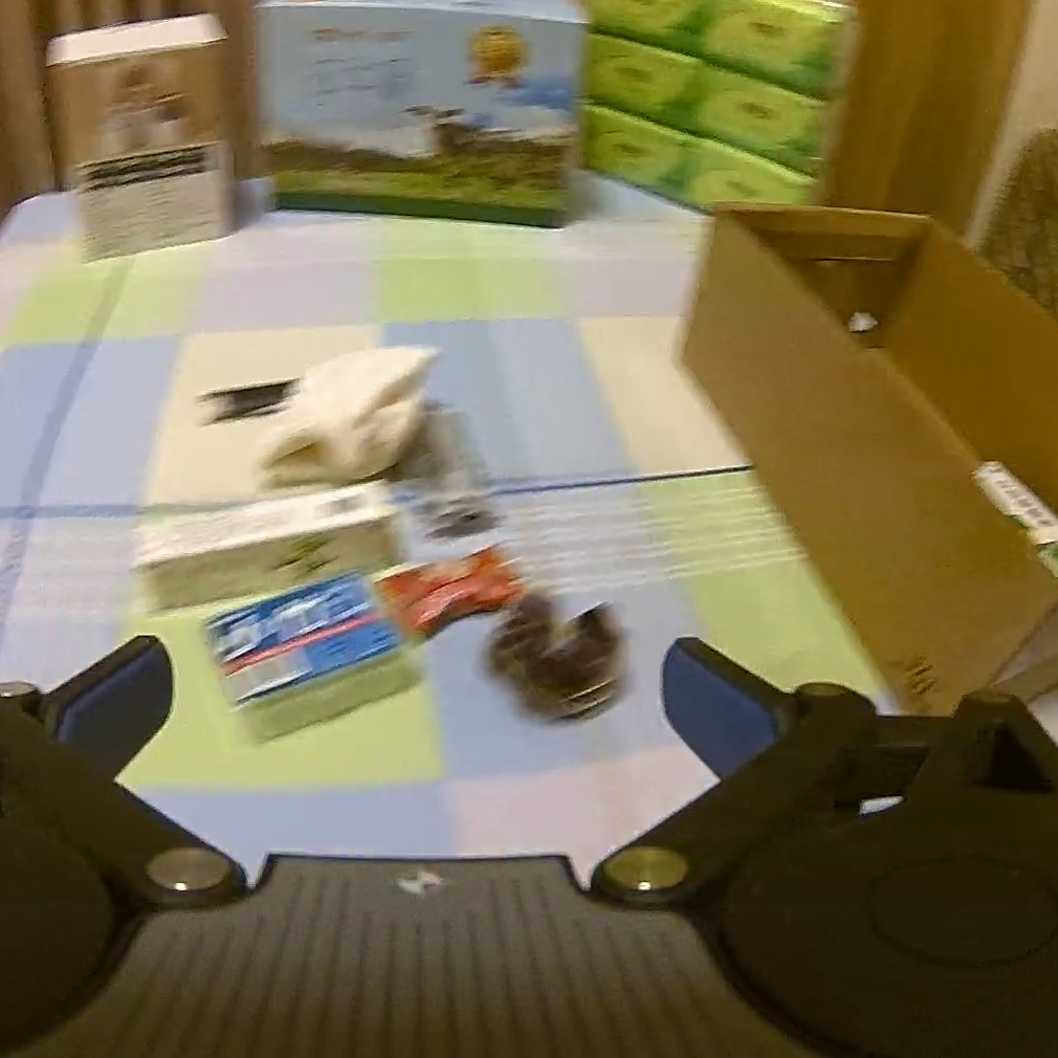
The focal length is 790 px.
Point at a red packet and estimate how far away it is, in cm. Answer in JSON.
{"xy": [452, 592], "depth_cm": 38.2}
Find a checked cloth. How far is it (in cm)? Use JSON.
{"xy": [525, 314], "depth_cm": 59.7}
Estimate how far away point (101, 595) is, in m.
0.385
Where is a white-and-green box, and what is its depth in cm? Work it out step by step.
Pixel: (273, 550)
Opposite edges: (134, 570), (400, 517)
Size in the image = √((400 - 134)² + (570 - 517)²) = 271 px
Actual size ≈ 13.5 cm
Distance = focal length · actual size / size in the image = 790 · 13.5 / 271 = 39.4 cm
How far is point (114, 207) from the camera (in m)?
0.610
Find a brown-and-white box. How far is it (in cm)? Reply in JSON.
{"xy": [148, 136], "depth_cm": 58.0}
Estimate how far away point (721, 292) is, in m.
0.486
